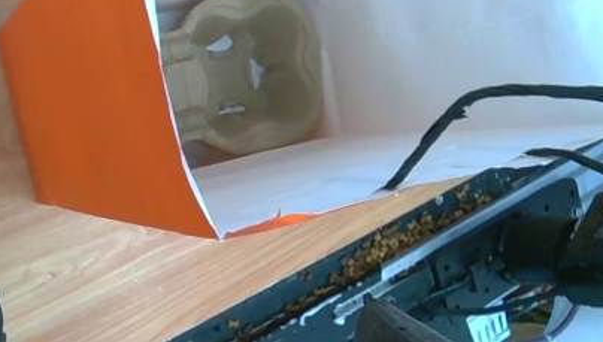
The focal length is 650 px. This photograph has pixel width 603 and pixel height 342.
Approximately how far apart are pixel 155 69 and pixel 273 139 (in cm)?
27.8

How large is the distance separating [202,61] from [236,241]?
13.6cm

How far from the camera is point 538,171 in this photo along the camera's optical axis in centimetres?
69.6

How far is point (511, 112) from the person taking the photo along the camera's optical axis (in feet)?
1.113

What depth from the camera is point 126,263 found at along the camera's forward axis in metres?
0.436

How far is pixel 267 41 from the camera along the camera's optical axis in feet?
1.529

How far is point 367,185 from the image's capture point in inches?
9.37

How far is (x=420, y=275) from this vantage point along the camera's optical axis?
0.594 m

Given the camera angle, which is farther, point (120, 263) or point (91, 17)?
point (120, 263)

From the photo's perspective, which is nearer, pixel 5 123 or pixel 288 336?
pixel 5 123

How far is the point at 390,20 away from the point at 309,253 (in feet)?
0.653

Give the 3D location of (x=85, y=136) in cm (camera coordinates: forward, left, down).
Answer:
(26.7, 9.2, -1.5)

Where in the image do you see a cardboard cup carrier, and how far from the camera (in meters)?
[245,75], 0.460 meters

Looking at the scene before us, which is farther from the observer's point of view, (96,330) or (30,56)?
(96,330)

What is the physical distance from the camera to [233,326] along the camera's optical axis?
501mm

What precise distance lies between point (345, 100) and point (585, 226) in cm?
23.4

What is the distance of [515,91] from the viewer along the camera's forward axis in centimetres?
33.6

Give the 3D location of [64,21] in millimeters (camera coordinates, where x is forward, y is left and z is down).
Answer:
(252, 95, -60)
